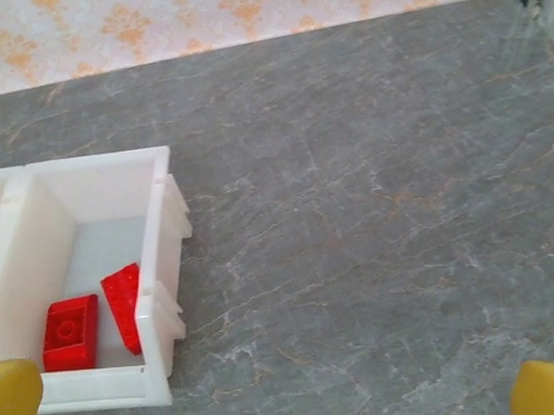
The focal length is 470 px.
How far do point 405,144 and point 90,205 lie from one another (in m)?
0.287

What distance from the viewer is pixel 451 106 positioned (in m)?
0.451

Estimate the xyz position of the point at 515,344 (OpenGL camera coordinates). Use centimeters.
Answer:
(16.3, -9.3, -31.6)

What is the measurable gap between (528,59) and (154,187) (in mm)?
397

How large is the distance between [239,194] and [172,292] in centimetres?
11.3

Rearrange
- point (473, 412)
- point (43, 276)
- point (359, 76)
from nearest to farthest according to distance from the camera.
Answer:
point (473, 412) < point (43, 276) < point (359, 76)

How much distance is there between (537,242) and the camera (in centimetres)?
35.7

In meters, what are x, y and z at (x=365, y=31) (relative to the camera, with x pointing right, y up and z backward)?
(0.103, 0.204, -0.538)

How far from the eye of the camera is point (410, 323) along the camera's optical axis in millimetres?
335

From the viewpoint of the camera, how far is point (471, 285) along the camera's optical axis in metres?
0.345

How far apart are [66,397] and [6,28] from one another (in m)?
0.441

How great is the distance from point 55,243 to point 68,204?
1.42 inches

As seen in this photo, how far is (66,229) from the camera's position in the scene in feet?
1.323

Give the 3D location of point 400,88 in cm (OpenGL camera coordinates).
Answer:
(12.6, 12.1, -47.6)

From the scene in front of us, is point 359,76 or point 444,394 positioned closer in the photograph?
point 444,394

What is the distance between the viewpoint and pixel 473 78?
18.51 inches

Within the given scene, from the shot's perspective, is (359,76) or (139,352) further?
(359,76)

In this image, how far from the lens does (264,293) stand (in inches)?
14.38

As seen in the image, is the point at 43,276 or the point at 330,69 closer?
the point at 43,276

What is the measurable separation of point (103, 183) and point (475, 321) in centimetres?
30.3

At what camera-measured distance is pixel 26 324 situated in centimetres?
33.3

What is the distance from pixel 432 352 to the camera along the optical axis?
0.322m

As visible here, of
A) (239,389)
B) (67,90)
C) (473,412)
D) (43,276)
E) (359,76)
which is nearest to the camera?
(473,412)
